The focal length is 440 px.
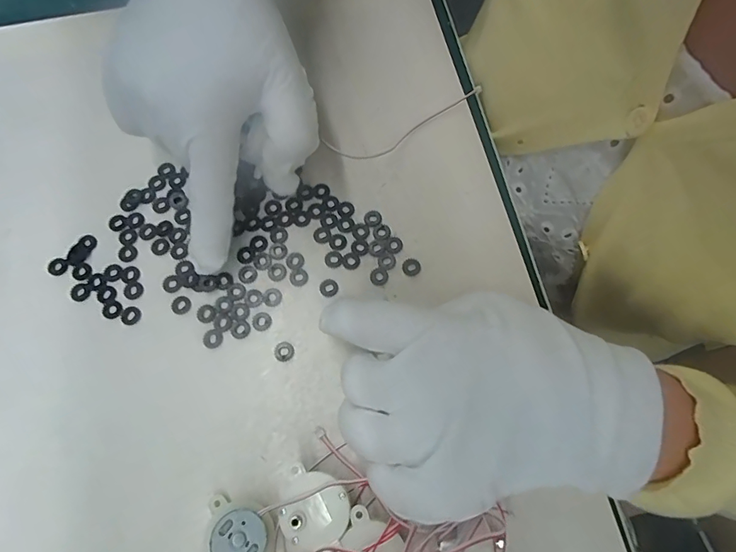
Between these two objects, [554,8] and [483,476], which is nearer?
[483,476]

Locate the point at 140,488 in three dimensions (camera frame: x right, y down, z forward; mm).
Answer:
(-115, 108, 225)

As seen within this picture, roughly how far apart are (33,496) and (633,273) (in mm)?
335

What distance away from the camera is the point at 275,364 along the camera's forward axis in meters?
0.246

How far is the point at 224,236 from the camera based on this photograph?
0.239 metres

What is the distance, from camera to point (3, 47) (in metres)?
0.302

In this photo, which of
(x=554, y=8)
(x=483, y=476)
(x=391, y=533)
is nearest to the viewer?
(x=483, y=476)

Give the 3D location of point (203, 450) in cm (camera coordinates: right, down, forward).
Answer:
(-8.6, 9.2, 23.2)

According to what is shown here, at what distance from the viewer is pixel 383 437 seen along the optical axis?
7.56 inches

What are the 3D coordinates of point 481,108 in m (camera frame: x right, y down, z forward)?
(0.077, -0.113, 0.299)

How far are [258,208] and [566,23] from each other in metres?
0.193

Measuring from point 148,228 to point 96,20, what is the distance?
167mm

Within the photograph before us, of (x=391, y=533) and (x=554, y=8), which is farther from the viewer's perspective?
(x=554, y=8)

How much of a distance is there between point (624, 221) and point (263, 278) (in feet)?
0.658

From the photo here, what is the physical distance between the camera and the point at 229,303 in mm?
255

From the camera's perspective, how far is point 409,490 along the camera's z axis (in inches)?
7.24

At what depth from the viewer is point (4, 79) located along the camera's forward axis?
0.296 metres

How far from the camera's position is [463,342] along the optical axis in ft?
0.595

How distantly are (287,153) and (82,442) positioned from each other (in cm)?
18.3

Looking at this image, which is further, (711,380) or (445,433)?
(711,380)

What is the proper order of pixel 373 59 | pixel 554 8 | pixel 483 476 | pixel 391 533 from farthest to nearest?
pixel 373 59 > pixel 554 8 > pixel 391 533 > pixel 483 476

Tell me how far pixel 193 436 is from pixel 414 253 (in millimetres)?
158

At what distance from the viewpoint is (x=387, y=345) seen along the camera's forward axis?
0.194 meters
